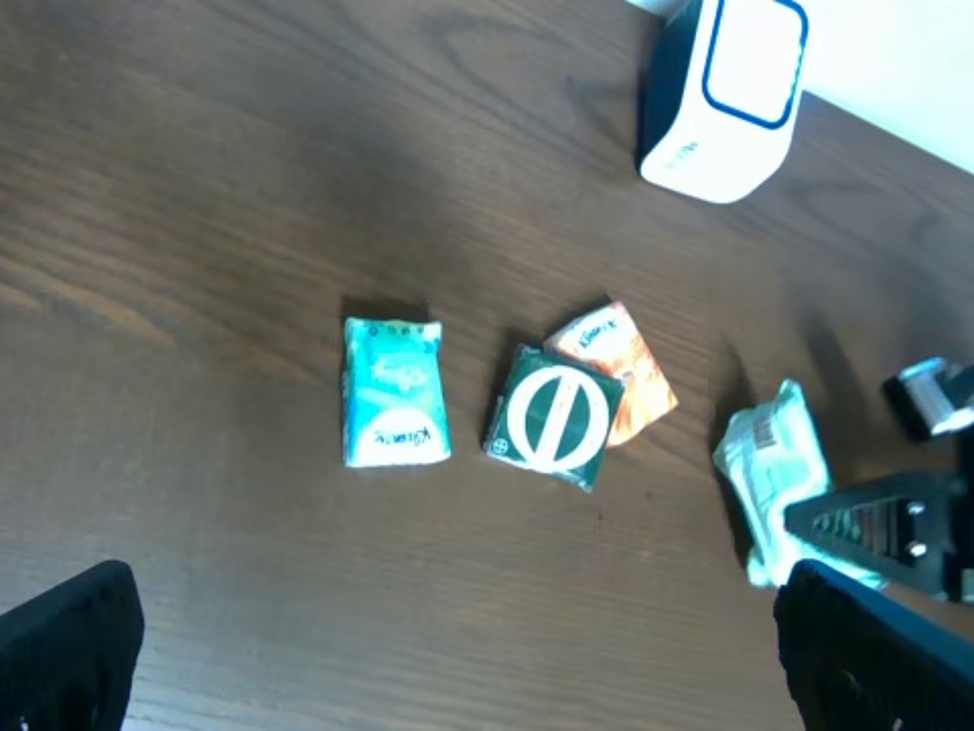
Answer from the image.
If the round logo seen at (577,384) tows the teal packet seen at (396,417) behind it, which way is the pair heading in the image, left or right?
Right.

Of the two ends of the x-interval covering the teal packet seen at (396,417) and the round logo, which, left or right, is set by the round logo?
Right.

